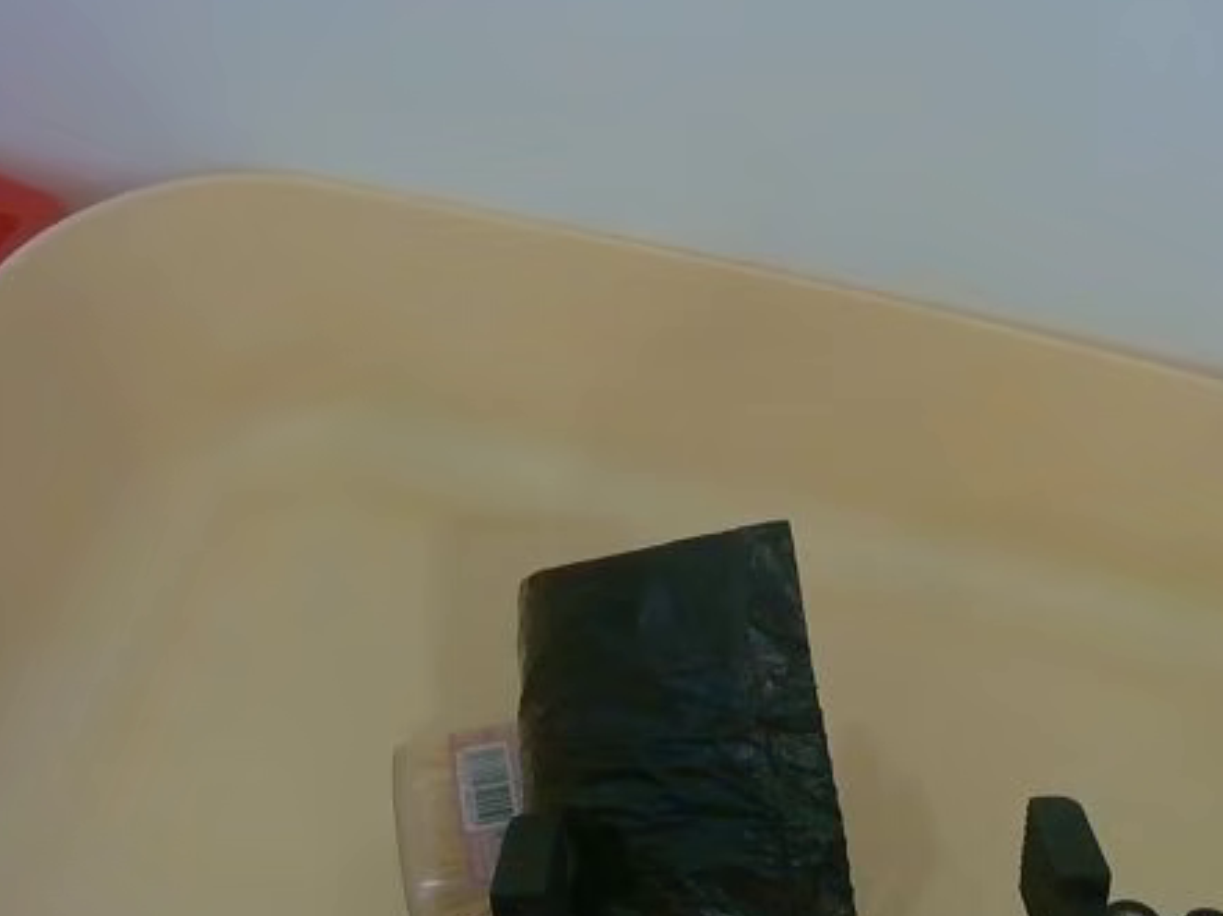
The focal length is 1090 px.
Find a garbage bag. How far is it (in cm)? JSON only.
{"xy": [668, 718], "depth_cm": 17.1}
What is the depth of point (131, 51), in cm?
24.4
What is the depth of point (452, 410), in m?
0.296
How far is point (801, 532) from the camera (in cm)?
30.1
